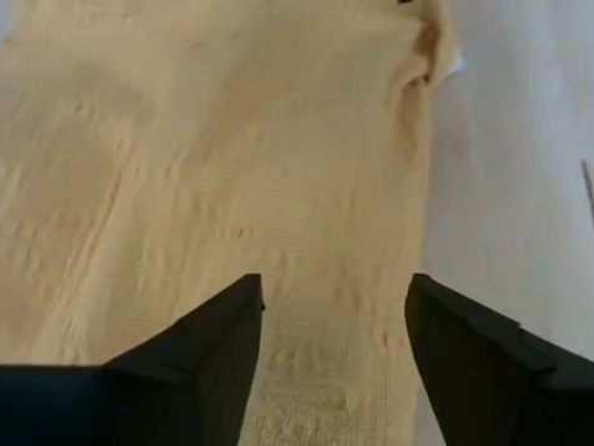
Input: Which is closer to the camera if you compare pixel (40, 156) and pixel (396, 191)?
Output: Pixel (396, 191)
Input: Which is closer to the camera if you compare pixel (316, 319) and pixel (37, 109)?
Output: Pixel (316, 319)
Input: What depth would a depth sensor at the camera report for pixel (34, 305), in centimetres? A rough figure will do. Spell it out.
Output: Nineteen centimetres
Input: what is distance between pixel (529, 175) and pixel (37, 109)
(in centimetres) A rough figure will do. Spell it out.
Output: Twenty-four centimetres
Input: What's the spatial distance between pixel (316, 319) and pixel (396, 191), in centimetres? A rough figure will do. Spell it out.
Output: Seven centimetres
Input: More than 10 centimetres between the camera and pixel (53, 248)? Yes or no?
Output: Yes
